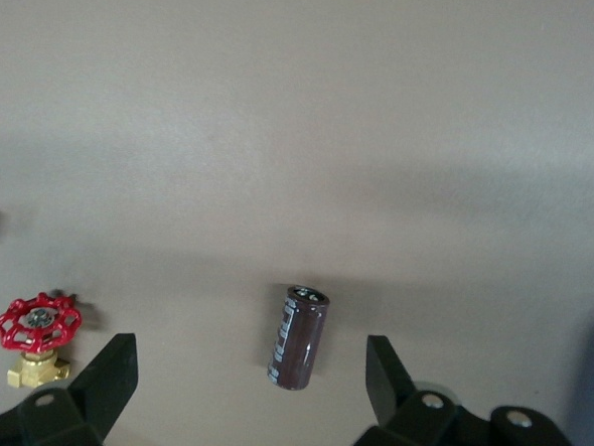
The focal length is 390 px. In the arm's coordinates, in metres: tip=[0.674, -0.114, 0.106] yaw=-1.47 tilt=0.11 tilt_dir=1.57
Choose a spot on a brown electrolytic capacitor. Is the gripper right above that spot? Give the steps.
Brown electrolytic capacitor: at (298, 338)
Where the gripper would land: (279, 284)
Offset right in the picture: about 0.014 m
Offset up in the picture: about -0.028 m
Picture right, in the arm's axes = (cos(yaw), sin(yaw)) = (cos(-1.47), sin(-1.47)) = (0.101, -0.995)
Picture up, in the arm's axes = (-sin(yaw), cos(yaw)) = (0.995, 0.101)
Move = offset right * picture right + offset up * picture up = 0.014 * (0.101, -0.995) + (-0.028) * (0.995, 0.101) = (-0.026, -0.017) m
New position = tip + move = (0.674, -0.114) + (-0.026, -0.017) = (0.648, -0.131) m
Length of the move = sqrt((-0.026)^2 + (-0.017)^2) = 0.031 m
Lined up (within 0.02 m)? 0.031 >= 0.02, so no
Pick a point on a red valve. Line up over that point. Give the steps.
Red valve: at (37, 326)
Where the gripper would land: (279, 284)
Offset right in the picture: about -0.162 m
Offset up in the picture: about -0.023 m
Picture right, in the arm's axes = (cos(yaw), sin(yaw)) = (cos(-1.47), sin(-1.47)) = (0.101, -0.995)
Picture up, in the arm's axes = (-sin(yaw), cos(yaw)) = (0.995, 0.101)
Move = offset right * picture right + offset up * picture up = -0.162 * (0.101, -0.995) + (-0.023) * (0.995, 0.101) = (-0.039, 0.159) m
New position = tip + move = (0.674, -0.114) + (-0.039, 0.159) = (0.635, 0.045) m
Length of the move = sqrt((-0.039)^2 + 0.159^2) = 0.164 m
Lined up before moving (within 0.02 m)? 0.164 >= 0.02, so no
